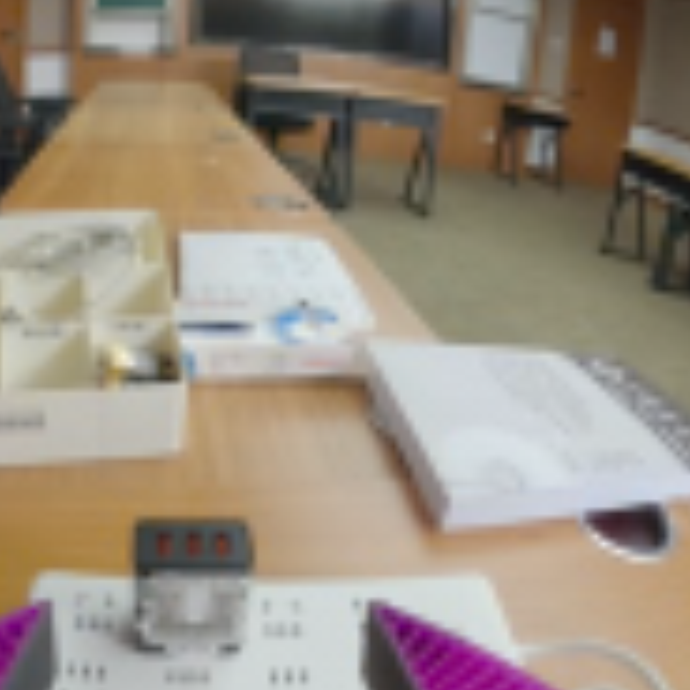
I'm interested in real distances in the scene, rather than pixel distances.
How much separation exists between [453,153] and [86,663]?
6110mm

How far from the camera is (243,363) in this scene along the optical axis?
1.662 feet

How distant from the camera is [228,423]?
18.01 inches

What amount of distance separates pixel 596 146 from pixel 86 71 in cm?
507.3

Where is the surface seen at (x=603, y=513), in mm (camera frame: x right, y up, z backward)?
(184, -113, -421)

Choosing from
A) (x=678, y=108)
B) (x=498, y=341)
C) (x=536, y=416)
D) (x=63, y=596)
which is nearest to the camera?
(x=63, y=596)

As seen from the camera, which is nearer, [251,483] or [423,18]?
[251,483]

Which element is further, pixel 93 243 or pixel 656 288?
pixel 656 288

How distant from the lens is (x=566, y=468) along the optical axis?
421 mm

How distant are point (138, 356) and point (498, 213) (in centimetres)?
443.0

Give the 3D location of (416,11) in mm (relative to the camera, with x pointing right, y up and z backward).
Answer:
(738, 2904, -5227)

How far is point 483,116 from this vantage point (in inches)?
230.50

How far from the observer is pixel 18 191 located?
920 mm

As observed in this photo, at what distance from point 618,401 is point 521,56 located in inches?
239.87

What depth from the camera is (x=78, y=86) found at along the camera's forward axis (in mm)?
4691

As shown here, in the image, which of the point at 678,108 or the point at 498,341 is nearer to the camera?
the point at 498,341

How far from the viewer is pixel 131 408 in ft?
1.263

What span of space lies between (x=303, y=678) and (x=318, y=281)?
1.642 ft

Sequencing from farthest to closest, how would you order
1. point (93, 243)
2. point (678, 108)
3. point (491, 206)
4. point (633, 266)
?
point (678, 108) → point (491, 206) → point (633, 266) → point (93, 243)

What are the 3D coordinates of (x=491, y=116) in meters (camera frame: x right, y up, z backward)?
(1.450, 2.139, -5.869)

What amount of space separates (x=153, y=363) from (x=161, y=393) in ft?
0.088

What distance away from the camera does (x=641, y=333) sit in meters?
2.963

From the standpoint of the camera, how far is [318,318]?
1.811 feet
